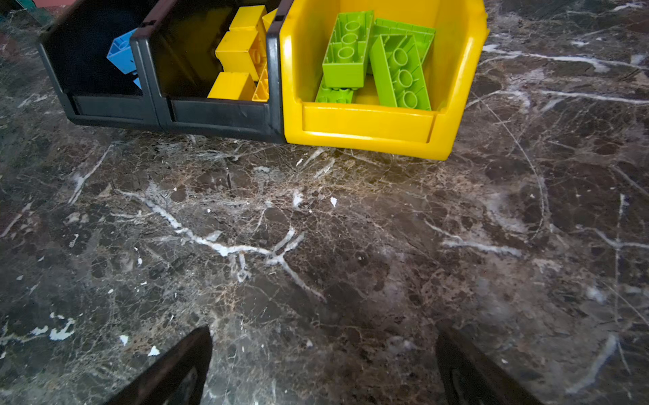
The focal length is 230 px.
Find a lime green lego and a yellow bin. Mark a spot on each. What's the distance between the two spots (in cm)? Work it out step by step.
Lime green lego: at (400, 80), depth ≈ 17.7 cm
Yellow bin: at (366, 125), depth ≈ 16.1 cm
Offset across the image ≈ 4.9 cm
Depth offset = 17.7 − 16.1 = 1.6 cm
Straight-line distance = √(offset across the image² + depth offset²) = √(4.9² + 1.6²) = 5.2 cm
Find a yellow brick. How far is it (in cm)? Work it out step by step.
Pixel: (233, 86)
Opposite edges: (213, 85), (255, 86)
Span in the image = √((255 − 213)² + (86 − 85)²) = 42 px
True span ≈ 3.8 cm
Depth = focal length × true span ÷ span in the image = 230 × 3.8 ÷ 42 = 20.8 cm
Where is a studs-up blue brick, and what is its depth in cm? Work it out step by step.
Pixel: (120, 54)
Opposite edges: (121, 35), (121, 71)
Span in the image = 71 − 35 = 36 px
True span ≈ 3.7 cm
Depth = focal length × true span ÷ span in the image = 230 × 3.7 ÷ 36 = 23.6 cm
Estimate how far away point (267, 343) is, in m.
0.15
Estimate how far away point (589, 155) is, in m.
0.17
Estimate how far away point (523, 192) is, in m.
0.16
